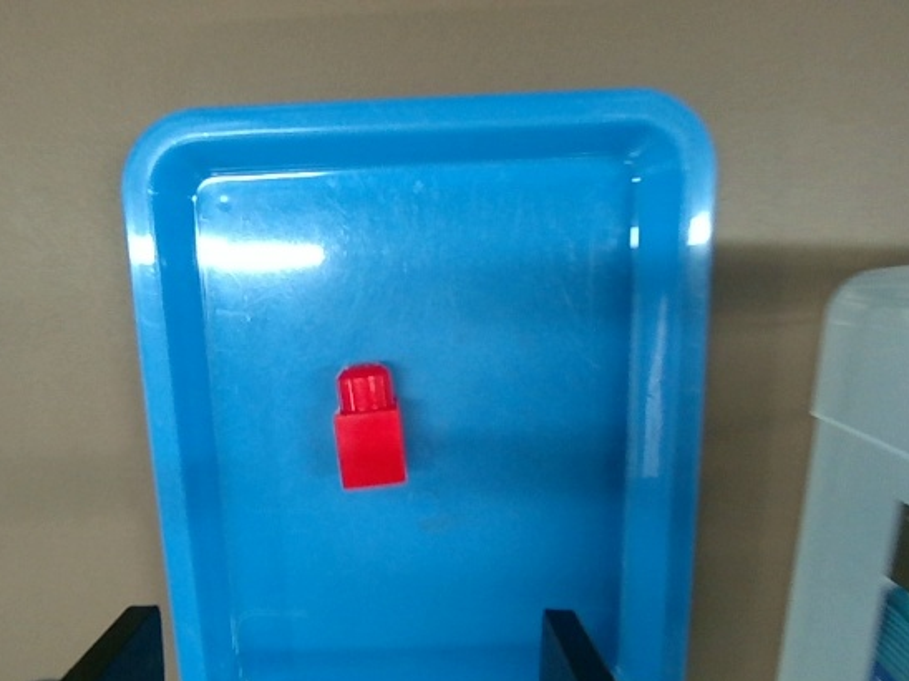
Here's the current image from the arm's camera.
- Relative to the claw's center line in the wrist camera, how far up or down is the block seen at (369,428), in centimeters? Format: JSON Count up as positive.
- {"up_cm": 3.9}
